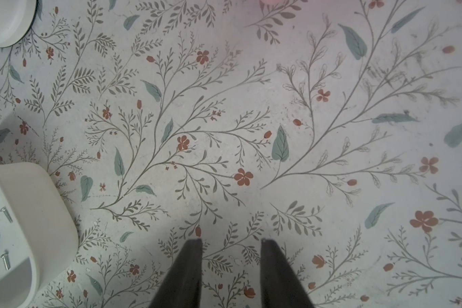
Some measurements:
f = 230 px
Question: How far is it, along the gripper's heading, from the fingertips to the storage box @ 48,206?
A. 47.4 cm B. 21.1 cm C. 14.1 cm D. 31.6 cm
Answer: C

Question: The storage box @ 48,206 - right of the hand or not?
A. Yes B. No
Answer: B

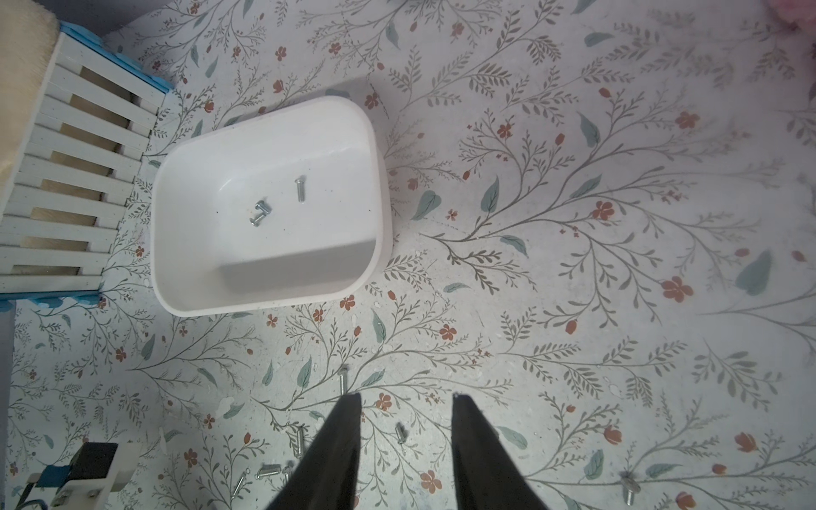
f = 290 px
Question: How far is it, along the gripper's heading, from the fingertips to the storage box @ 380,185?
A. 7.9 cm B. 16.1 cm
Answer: B

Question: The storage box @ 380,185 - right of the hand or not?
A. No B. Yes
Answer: A

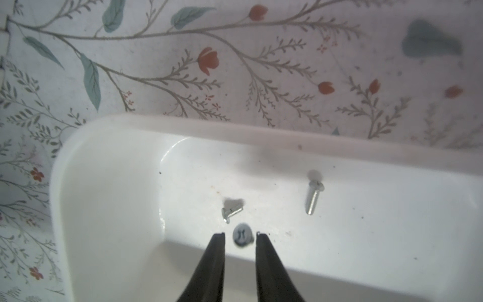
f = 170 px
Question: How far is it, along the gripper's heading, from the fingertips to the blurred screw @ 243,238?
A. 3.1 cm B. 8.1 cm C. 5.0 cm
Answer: A

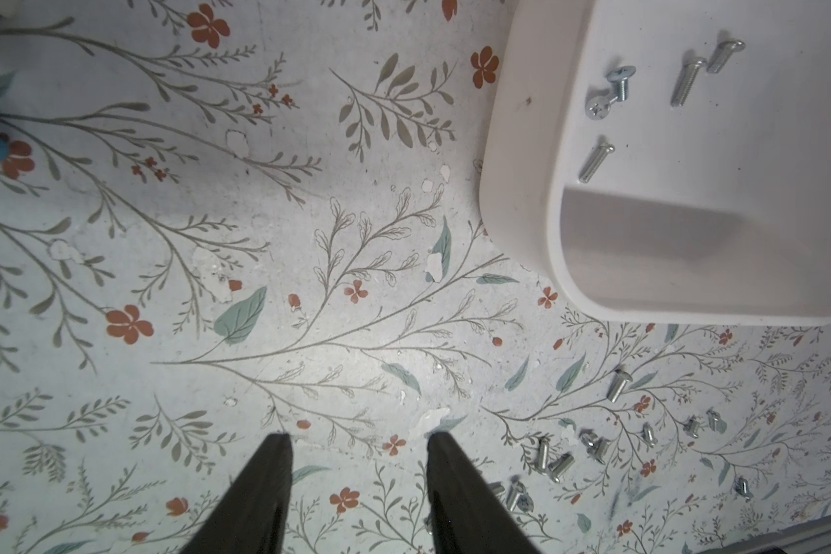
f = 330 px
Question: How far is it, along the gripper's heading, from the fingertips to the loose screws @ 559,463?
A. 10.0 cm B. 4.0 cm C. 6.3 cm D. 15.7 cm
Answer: A

